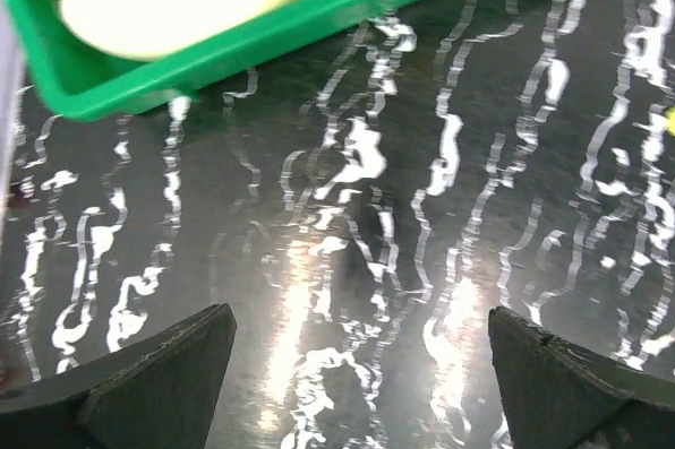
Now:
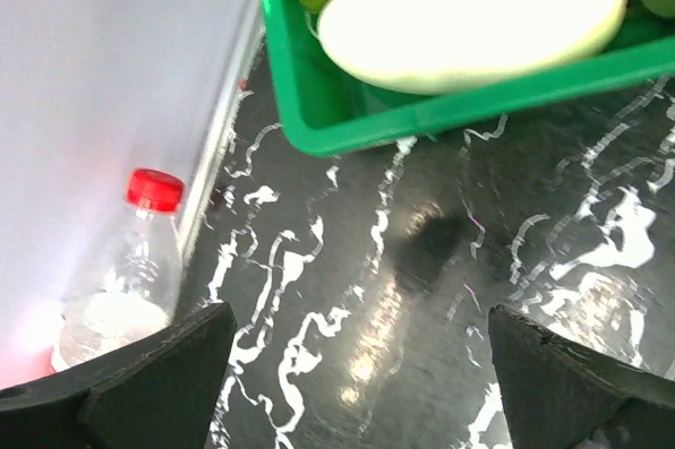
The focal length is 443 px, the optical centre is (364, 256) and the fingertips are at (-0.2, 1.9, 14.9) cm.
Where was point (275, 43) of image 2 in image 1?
[22, 25]
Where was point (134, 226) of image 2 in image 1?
out of view
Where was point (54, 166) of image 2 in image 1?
out of view
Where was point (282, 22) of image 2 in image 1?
[24, 7]
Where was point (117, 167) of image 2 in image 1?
out of view
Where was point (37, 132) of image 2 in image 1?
out of view
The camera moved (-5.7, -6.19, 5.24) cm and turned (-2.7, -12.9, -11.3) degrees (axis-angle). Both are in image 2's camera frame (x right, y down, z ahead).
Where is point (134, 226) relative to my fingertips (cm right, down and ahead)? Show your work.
Match in image 1: out of view, so can't triangulate
Depth ≈ 28.4 cm
Right of the camera ≈ -14.9 cm
Down from the camera ≈ -1.9 cm
From the fingertips = (right, down, depth) - fingertips = (-14.9, -1.9, 28.4) - (-0.2, 1.9, 14.9) = (-14.7, -3.8, 13.5) cm
Between the fingers? no
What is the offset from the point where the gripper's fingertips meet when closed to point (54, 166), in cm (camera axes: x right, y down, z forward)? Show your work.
Match in image 1: out of view, so can't triangulate
Depth ≈ 23.5 cm
Right of the camera ≈ -16.6 cm
Down from the camera ≈ -4.8 cm
From the fingertips = (right, down, depth) - fingertips = (-16.6, -4.8, 23.5) - (-0.2, 1.9, 14.9) = (-16.4, -6.7, 8.6) cm
Between the fingers? no
